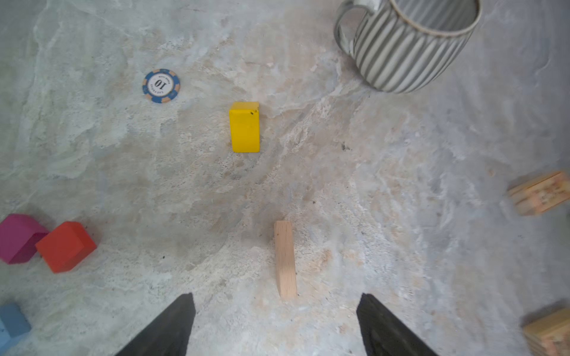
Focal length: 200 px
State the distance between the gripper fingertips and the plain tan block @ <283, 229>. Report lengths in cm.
Approximately 8.4 cm.
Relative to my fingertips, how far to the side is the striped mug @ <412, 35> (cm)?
12.2 cm right.
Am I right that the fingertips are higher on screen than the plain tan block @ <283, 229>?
Nope.
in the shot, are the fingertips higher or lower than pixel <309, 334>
Higher.
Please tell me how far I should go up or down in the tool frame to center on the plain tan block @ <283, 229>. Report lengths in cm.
2.0 cm down.
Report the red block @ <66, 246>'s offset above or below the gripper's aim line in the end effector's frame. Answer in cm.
3.2 cm down.
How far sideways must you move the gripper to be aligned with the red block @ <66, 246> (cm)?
18.2 cm left.
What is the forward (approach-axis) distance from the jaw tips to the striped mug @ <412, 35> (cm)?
Approximately 14.8 cm.
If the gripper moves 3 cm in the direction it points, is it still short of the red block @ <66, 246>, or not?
Yep.
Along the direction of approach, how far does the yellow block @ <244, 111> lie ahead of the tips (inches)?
Approximately 5.8 in.
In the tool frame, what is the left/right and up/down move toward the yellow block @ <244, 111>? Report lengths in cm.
2.8 cm left; 6.4 cm up.
